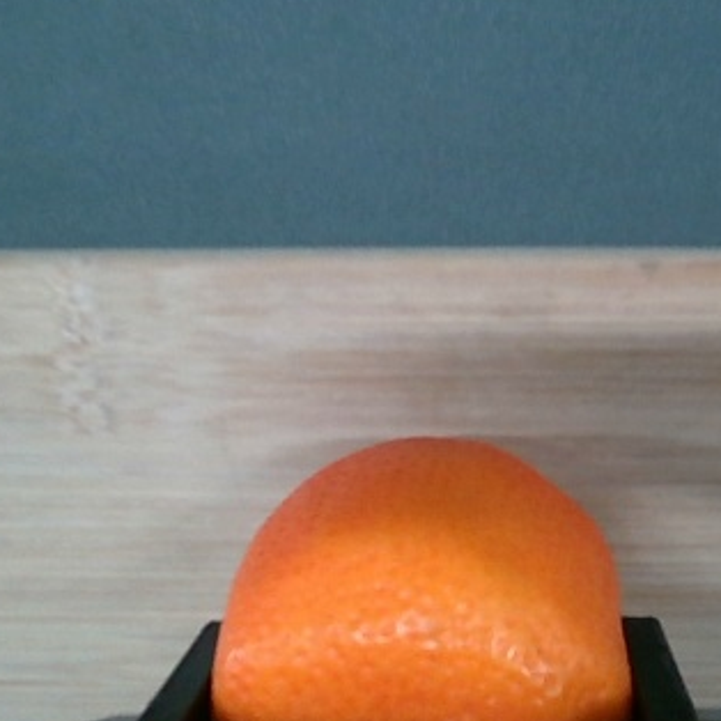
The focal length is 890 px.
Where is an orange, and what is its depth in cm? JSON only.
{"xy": [421, 660], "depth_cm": 11.9}
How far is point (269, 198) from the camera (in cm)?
18.0
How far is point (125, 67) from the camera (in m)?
0.176
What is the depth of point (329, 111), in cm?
17.6
